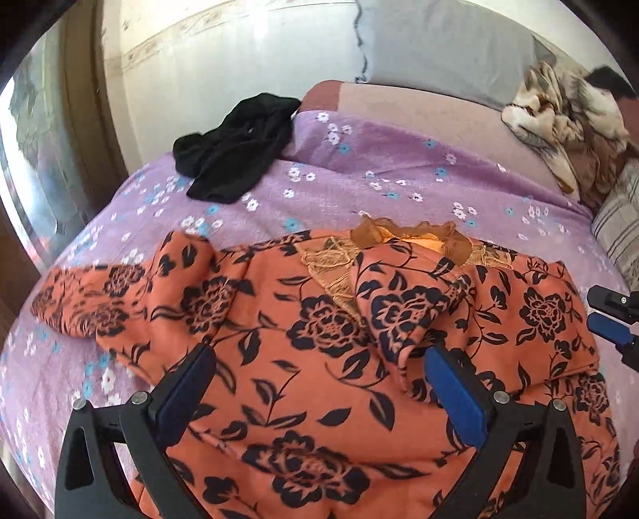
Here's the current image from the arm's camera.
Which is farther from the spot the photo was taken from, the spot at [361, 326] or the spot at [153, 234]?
I'd go with the spot at [153, 234].
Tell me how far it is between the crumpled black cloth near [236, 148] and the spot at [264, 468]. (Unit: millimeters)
roughly 490 millimeters
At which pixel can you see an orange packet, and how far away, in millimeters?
I don't see any orange packet in this image.
